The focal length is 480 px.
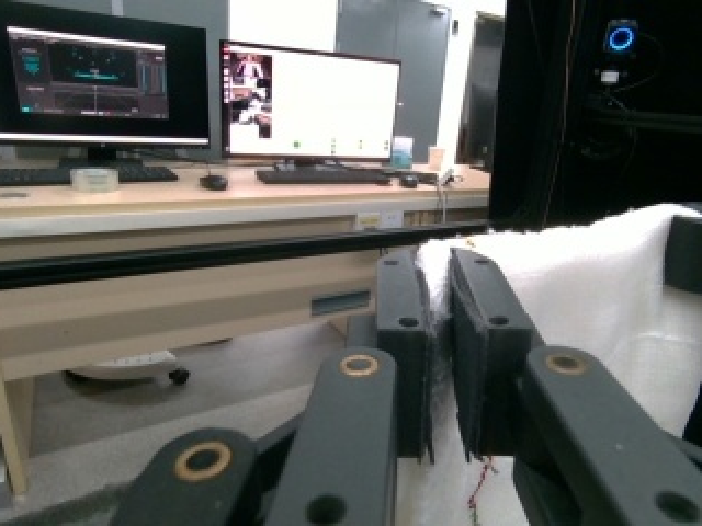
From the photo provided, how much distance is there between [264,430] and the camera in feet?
4.972

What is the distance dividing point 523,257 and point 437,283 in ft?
0.129

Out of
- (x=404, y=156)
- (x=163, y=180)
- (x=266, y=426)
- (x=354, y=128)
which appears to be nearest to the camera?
(x=163, y=180)

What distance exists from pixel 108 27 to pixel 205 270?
2.385ft

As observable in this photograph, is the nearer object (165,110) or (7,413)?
(7,413)

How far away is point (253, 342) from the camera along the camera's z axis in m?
2.017

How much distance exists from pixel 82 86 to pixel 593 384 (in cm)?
160.1

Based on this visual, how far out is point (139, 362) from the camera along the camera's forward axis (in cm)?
165.3

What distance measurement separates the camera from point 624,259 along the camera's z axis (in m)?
0.141

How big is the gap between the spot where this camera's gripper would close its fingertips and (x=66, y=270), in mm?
869

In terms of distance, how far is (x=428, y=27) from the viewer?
15.817ft

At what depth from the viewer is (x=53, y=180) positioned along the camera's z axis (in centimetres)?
122.9

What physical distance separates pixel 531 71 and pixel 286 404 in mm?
1279

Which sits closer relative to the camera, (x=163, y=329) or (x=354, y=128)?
(x=163, y=329)

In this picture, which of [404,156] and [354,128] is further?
[404,156]

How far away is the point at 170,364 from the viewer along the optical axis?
1689mm

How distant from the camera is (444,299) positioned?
0.314 feet

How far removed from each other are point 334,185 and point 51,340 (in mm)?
868

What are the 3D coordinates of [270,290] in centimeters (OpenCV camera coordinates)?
(-23.4, 8.1, 142.8)

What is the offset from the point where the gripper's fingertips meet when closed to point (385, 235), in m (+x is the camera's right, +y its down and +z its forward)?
(0.065, -0.072, 1.012)

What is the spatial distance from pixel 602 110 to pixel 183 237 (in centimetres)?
115.2

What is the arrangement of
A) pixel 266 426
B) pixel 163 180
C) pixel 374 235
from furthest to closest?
pixel 266 426
pixel 163 180
pixel 374 235

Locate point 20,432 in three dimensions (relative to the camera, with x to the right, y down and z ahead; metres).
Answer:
(-0.865, 0.447, 1.302)

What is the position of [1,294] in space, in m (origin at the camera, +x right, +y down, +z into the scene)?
(-0.780, 0.071, 1.112)

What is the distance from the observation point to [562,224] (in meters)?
1.376

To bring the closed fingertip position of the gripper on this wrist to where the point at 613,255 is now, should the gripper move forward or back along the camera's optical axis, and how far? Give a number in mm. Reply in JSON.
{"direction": "forward", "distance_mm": 27}

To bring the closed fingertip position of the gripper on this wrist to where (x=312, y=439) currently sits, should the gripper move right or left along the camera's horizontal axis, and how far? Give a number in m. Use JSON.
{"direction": "left", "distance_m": 0.022}
